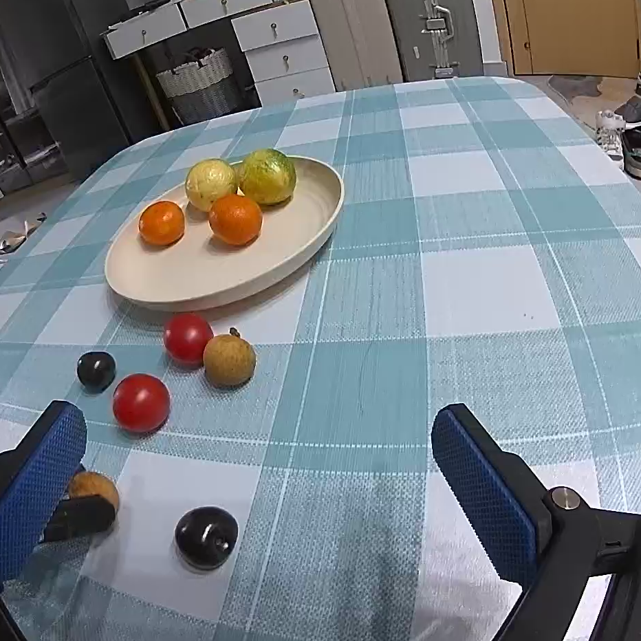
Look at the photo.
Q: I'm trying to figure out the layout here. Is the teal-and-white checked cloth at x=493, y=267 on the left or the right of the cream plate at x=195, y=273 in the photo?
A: right
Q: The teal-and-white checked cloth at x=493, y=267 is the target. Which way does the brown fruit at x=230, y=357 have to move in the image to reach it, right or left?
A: right
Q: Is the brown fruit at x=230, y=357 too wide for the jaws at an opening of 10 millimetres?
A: Yep.
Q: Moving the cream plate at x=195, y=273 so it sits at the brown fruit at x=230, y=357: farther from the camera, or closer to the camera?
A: closer
